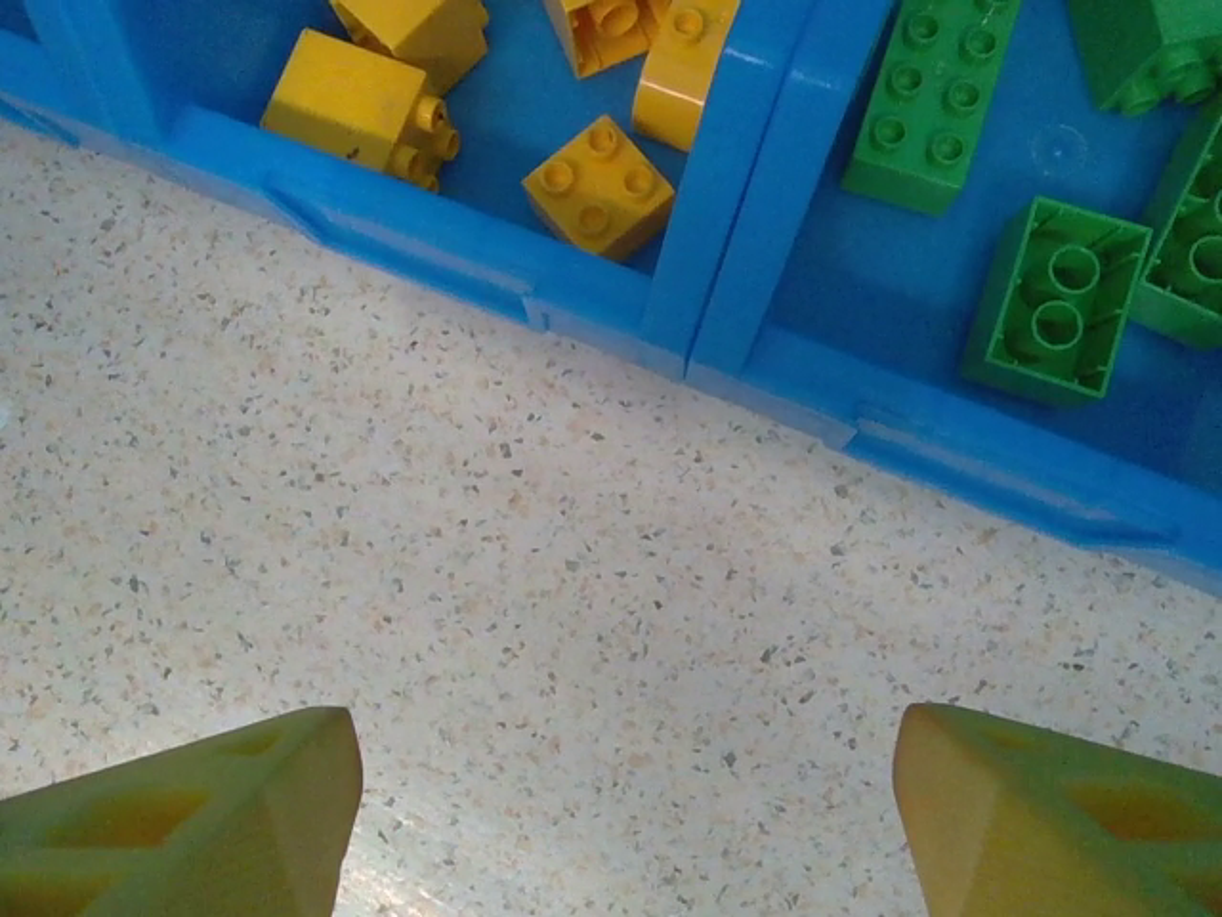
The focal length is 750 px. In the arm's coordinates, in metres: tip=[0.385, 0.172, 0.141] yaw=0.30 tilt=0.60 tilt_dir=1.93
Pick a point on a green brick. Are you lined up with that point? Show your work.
Green brick: at (1066, 266)
Where the gripper would land if lowered vertically: (641, 644)
Offset right in the image ≈ 0.120 m
Offset up in the image ≈ 0.102 m
Image right, in the arm's axes = (cos(yaw), sin(yaw)) = (cos(0.30), sin(0.30)) = (0.955, 0.296)
Image up, in the arm's axes = (-sin(yaw), cos(yaw)) = (-0.296, 0.955)
Move = offset right × image right + offset up × image up = 0.120 × (0.955, 0.296) + 0.102 × (-0.296, 0.955) = (0.084, 0.133) m
Target = tip + move = (0.385, 0.172) + (0.084, 0.133) = (0.469, 0.305) m
Length of the move = √(0.084² + 0.133²) = 0.157 m
Lined up (within 0.02 m)? 0.157 ≥ 0.02, so no
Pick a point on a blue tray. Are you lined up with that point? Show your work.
Blue tray: at (837, 316)
Where the gripper would land if lowered vertically: (641, 644)
Offset right in the image ≈ 0.060 m
Offset up in the image ≈ 0.096 m
Image right, in the arm's axes = (cos(yaw), sin(yaw)) = (cos(0.30), sin(0.30)) = (0.955, 0.296)
Image up, in the arm's axes = (-sin(yaw), cos(yaw)) = (-0.296, 0.955)
Move = offset right × image right + offset up × image up = 0.060 × (0.955, 0.296) + 0.096 × (-0.296, 0.955) = (0.029, 0.109) m
Target = tip + move = (0.385, 0.172) + (0.029, 0.109) = (0.414, 0.281) m
Length of the move = √(0.029² + 0.109²) = 0.113 m
Lined up (within 0.02 m)? 0.113 ≥ 0.02, so no
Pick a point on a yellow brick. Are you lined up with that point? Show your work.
Yellow brick: at (363, 106)
Where the gripper would land if lowered vertically: (641, 644)
Offset right in the image ≈ -0.072 m
Offset up in the image ≈ 0.148 m
Image right, in the arm's axes = (cos(yaw), sin(yaw)) = (cos(0.30), sin(0.30)) = (0.955, 0.296)
Image up, in the arm's axes = (-sin(yaw), cos(yaw)) = (-0.296, 0.955)
Move = offset right × image right + offset up × image up = -0.072 × (0.955, 0.296) + 0.148 × (-0.296, 0.955) = (-0.113, 0.120) m
Target = tip + move = (0.385, 0.172) + (-0.113, 0.120) = (0.272, 0.292) m
Length of the move = √((-0.113)² + 0.120²) = 0.165 m
Lined up (within 0.02 m)? 0.165 ≥ 0.02, so no
